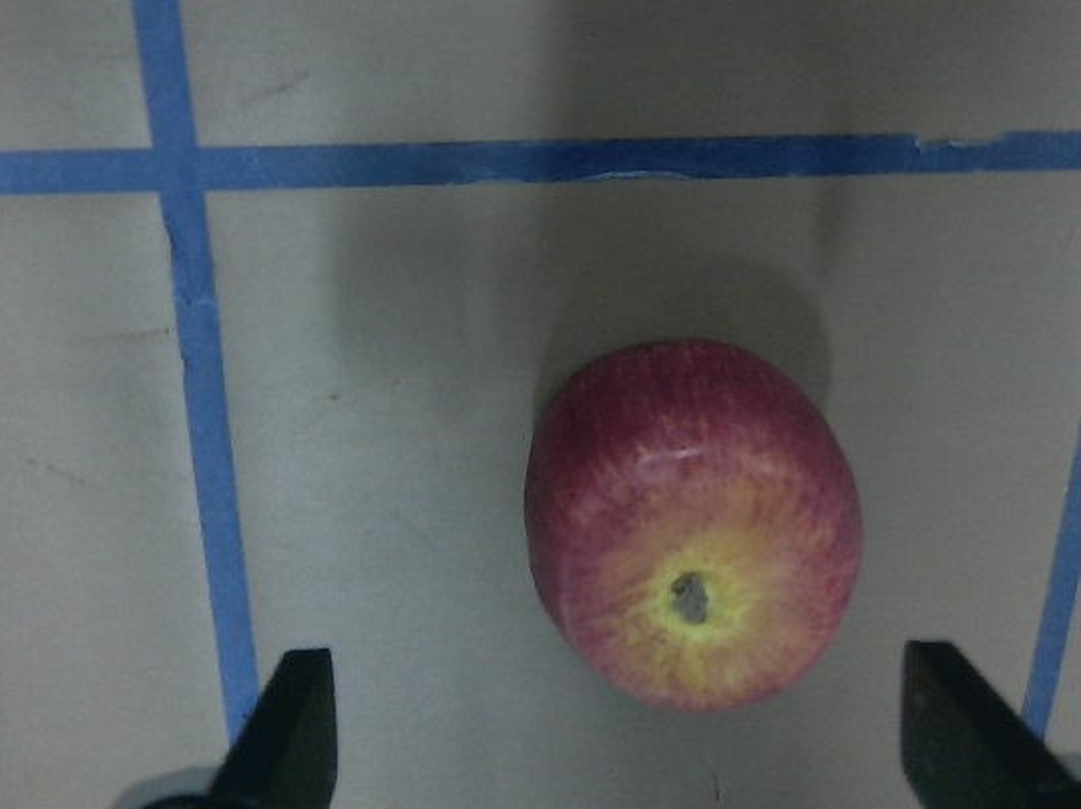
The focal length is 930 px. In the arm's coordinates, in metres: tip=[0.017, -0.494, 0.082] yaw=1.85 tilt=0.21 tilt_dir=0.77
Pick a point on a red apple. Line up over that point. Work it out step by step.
Red apple: at (692, 508)
Spot straight below the gripper: (587, 570)
Offset right in the picture ≈ 0.021 m
Offset up in the picture ≈ 0.014 m
Picture right, in the arm's axes = (cos(yaw), sin(yaw)) = (cos(1.85), sin(1.85)) = (-0.276, 0.961)
Picture up, in the arm's axes = (-sin(yaw), cos(yaw)) = (-0.961, -0.276)
Move = offset right × picture right + offset up × picture up = 0.021 × (-0.276, 0.961) + 0.014 × (-0.961, -0.276) = (-0.019, 0.016) m
New position = tip + move = (0.017, -0.494) + (-0.019, 0.016) = (-0.002, -0.478) m
Distance to move = √((-0.019)² + 0.016²) = 0.025 m
Already lined up (within 0.02 m)? 0.025 ≥ 0.02, so no
